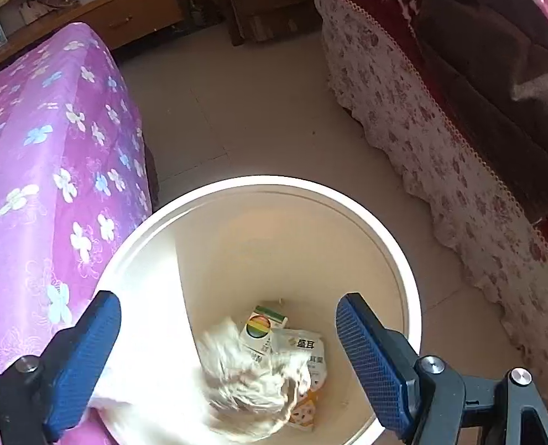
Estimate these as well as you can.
Depth of the purple flowered cloth near column 42, row 166 from the viewer? A rough figure will do. -> Maybe 263 mm.
How far is the cream round bin near column 402, row 271 from where the picture was taken? A rough figure will do. -> Roughly 235 mm from the viewpoint.
I want to know how far the purple flowered cloth near column 42, row 166 is from the point at column 240, row 15. A rough figure will do. -> Roughly 1131 mm in a straight line.
Along the viewing direction, how far away is the point at column 119, row 42? A rough figure will do. -> Somewhere near 1202 mm.
Is the point at column 402, row 388 further away from the camera than the point at column 240, row 15? Reply YES or NO. -> NO
Tell me which of the point at column 280, row 283 and the point at column 378, row 241 is more distant from the lens. -> I think the point at column 280, row 283.
Estimate the camera's range to the point at column 270, row 136. A rough figure will do. -> 904 mm or so.
